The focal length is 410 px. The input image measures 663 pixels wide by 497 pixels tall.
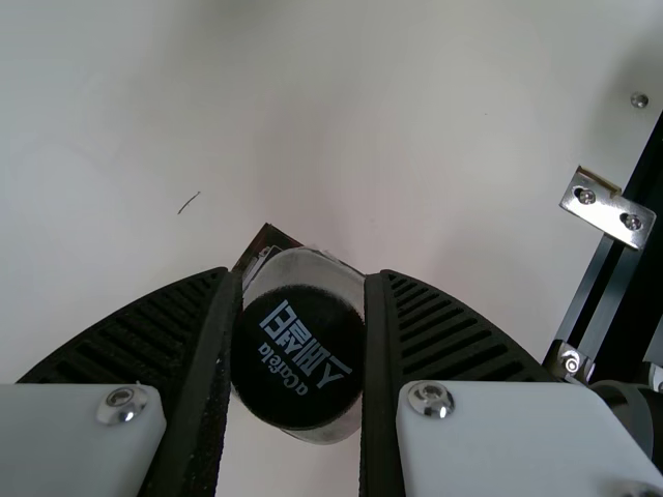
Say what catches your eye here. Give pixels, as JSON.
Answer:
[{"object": "dark window", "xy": [266, 245]}]

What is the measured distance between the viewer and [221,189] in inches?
11.79

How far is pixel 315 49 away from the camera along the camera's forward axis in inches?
12.73

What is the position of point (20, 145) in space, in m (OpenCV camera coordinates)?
(-0.233, -0.072, 0.299)

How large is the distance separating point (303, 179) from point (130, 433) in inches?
9.97

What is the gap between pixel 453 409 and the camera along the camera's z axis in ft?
0.22

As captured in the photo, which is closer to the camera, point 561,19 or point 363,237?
point 363,237

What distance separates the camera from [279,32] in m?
0.33

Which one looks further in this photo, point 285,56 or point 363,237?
point 285,56

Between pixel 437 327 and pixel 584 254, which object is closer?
pixel 437 327

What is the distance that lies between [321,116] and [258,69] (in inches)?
2.50

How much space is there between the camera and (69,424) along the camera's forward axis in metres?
0.06

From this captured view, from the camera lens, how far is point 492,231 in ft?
0.99

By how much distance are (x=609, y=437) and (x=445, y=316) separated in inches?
1.68

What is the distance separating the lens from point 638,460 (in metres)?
0.06

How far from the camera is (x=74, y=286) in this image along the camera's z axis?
0.28 meters

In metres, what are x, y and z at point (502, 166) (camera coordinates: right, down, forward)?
(0.133, -0.059, 0.313)
